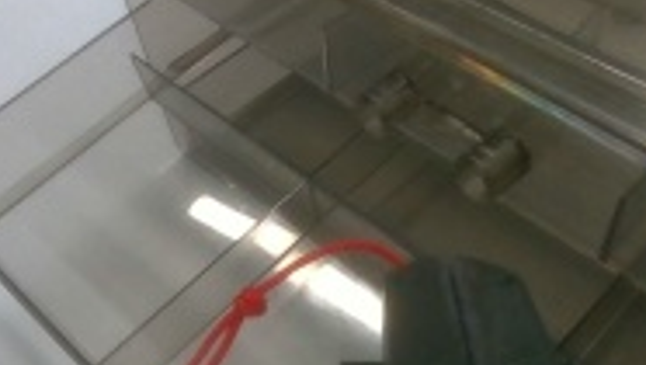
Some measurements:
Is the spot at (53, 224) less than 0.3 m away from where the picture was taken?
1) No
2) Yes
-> 2
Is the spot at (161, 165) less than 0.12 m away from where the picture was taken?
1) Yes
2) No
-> 2
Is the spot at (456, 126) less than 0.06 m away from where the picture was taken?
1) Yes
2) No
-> 2
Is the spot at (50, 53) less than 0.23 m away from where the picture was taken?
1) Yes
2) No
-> 2
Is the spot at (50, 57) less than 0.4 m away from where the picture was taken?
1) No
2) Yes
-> 2
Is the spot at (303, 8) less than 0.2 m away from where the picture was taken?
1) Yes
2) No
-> 1
